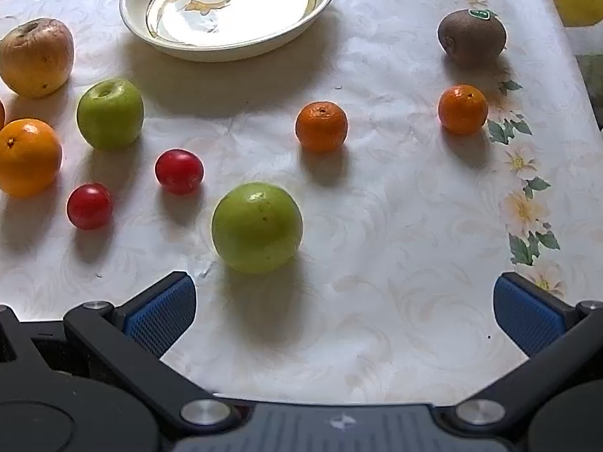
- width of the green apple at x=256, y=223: 5.1 cm
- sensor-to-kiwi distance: 35.6 cm
